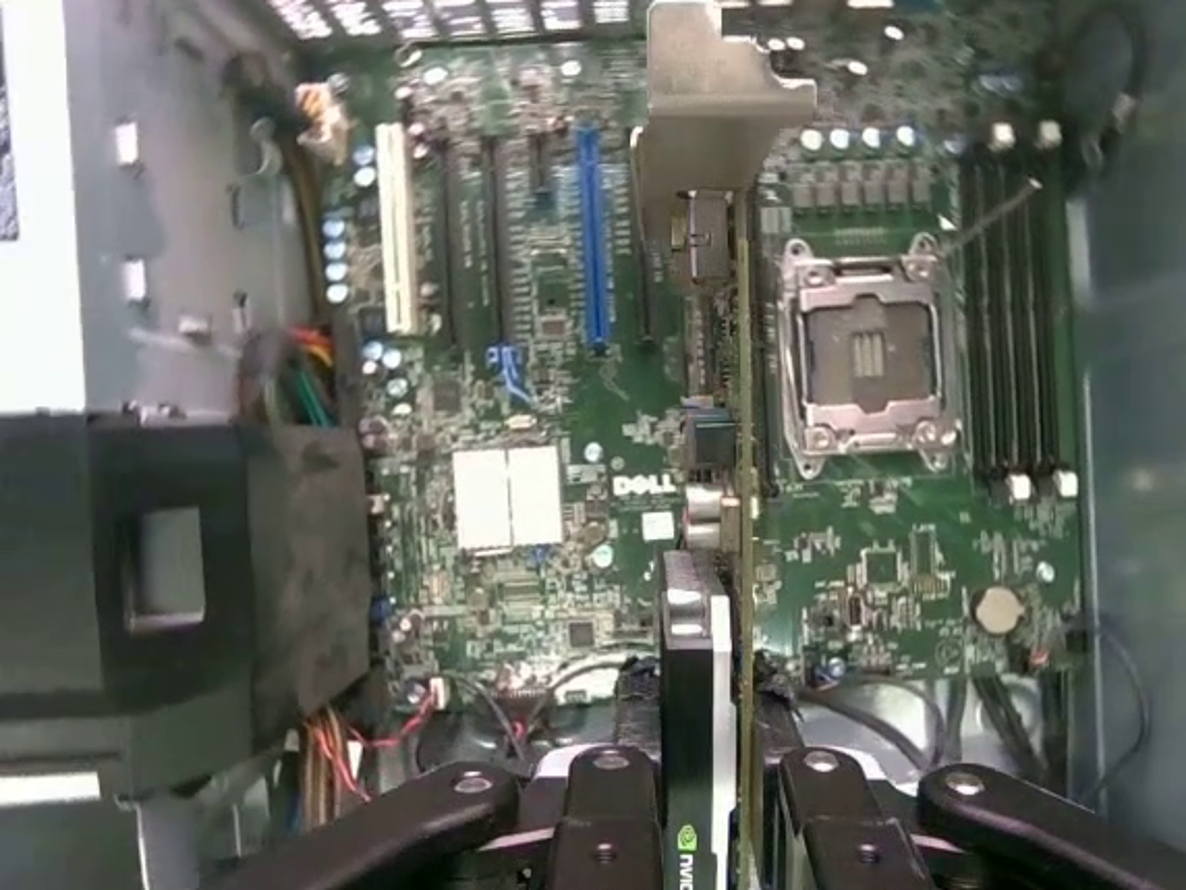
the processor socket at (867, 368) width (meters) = 0.076
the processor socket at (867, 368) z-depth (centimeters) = 35.2
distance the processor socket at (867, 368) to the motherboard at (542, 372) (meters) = 0.140
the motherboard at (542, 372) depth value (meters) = 0.351
